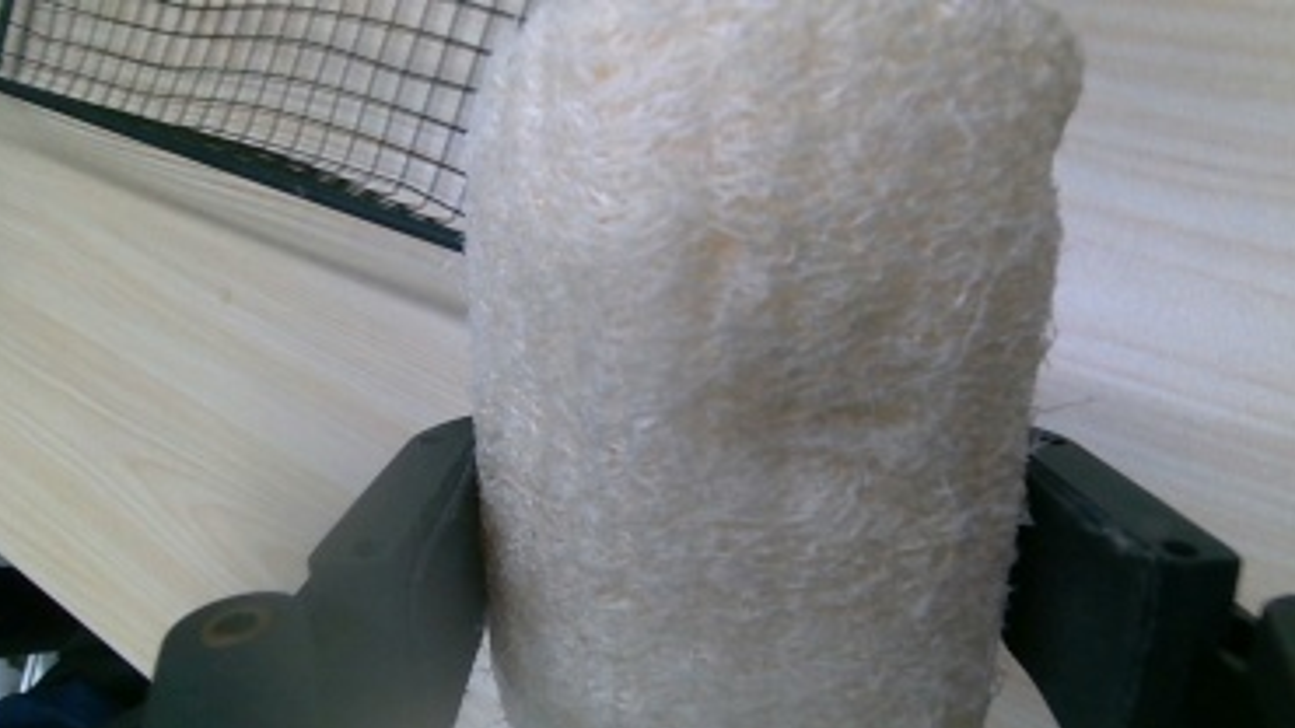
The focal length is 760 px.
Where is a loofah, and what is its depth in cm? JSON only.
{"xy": [764, 236], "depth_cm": 5.9}
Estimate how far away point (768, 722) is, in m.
0.073
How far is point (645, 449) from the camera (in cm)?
6.6
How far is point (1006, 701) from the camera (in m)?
0.179
